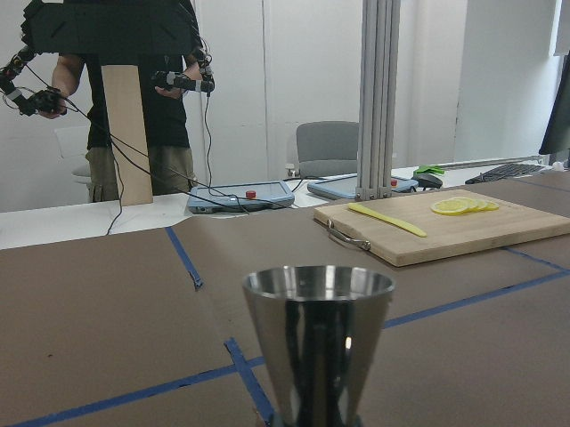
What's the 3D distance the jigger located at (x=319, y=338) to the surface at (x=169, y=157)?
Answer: roughly 150.5 cm
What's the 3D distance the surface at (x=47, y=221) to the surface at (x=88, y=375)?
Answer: roughly 90.8 cm
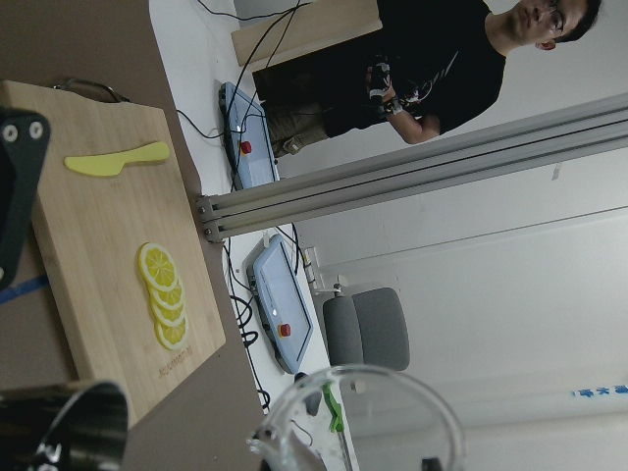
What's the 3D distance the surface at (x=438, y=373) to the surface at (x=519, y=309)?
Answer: roughly 59.6 cm
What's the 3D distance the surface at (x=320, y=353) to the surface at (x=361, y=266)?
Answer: roughly 130.7 cm
